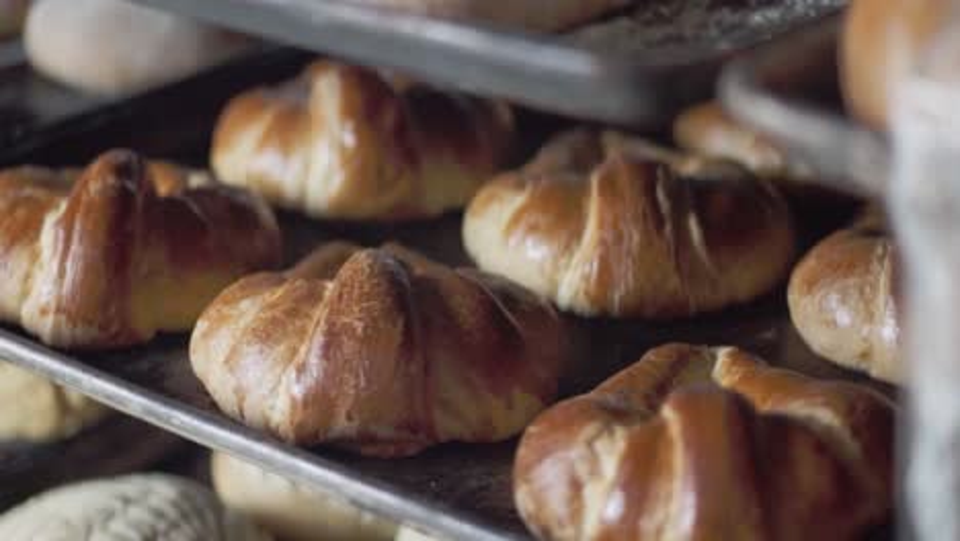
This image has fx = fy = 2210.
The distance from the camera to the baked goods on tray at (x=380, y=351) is 73.0 cm.
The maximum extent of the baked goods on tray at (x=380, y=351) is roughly 12.5 cm.
